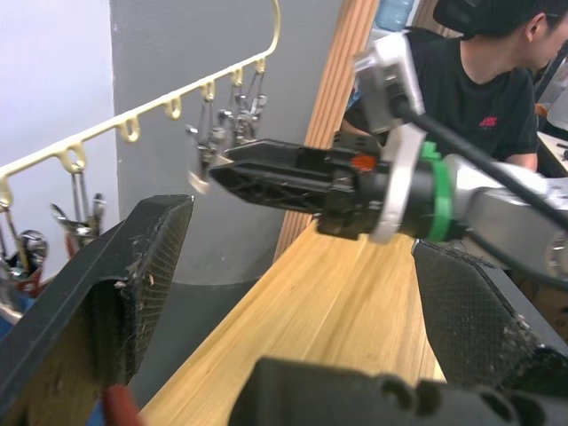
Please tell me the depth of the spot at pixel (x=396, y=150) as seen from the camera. Around 20.0 cm
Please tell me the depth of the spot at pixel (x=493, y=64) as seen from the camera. Around 86.0 cm
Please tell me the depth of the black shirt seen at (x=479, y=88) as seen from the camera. Around 88.6 cm
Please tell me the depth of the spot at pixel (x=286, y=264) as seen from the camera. Around 50.8 cm
